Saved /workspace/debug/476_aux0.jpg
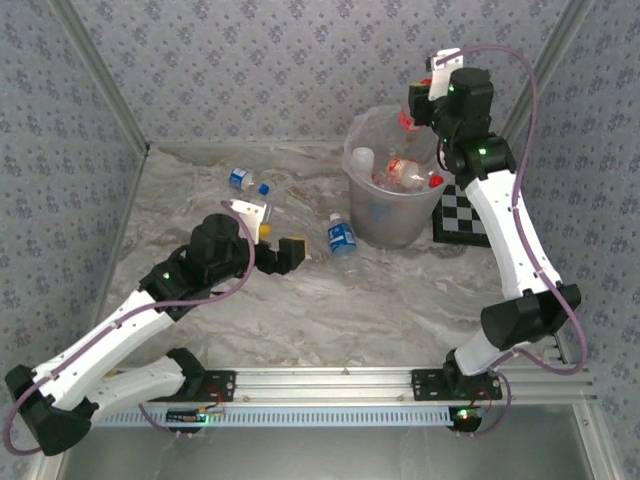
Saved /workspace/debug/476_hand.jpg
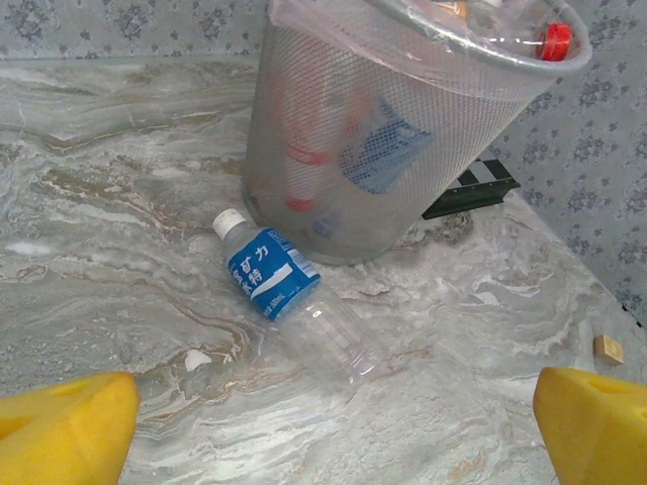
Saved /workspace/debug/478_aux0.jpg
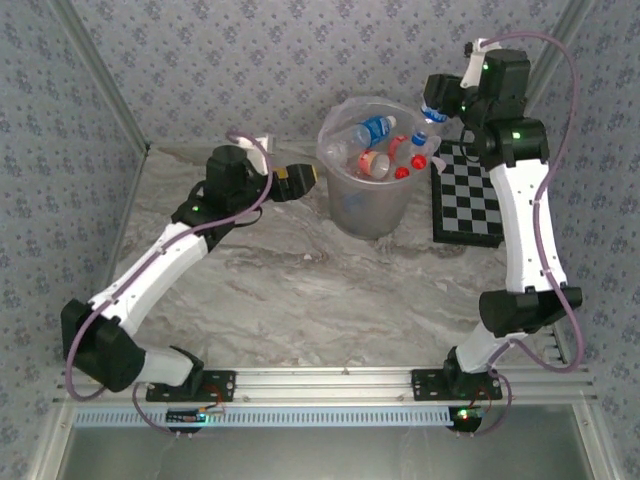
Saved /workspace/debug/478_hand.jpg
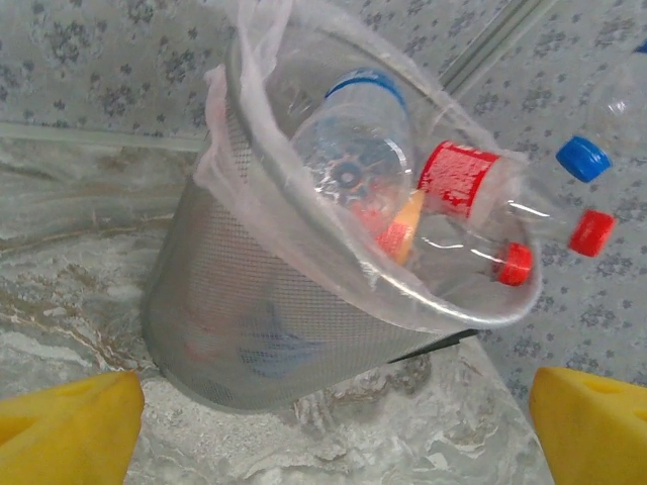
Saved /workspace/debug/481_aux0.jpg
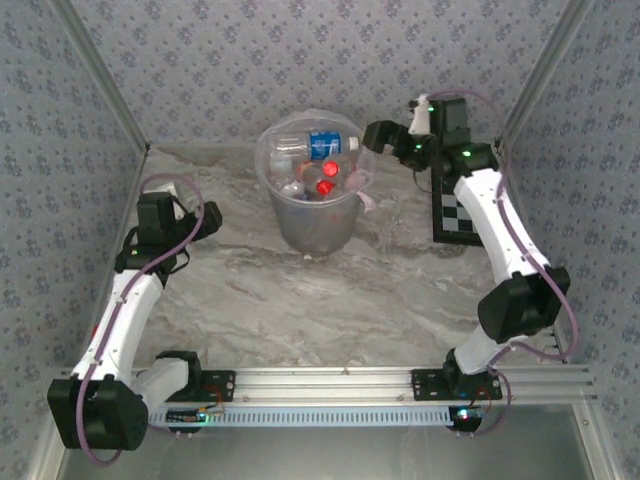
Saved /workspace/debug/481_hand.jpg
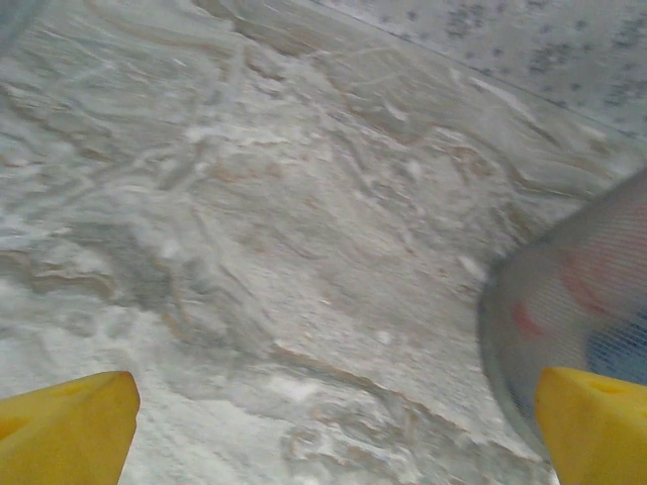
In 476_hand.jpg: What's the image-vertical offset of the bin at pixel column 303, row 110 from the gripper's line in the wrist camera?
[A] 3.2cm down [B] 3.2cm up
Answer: [B] 3.2cm up
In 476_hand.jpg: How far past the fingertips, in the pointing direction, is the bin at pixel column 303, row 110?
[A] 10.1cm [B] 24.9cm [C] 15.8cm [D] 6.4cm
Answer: [B] 24.9cm
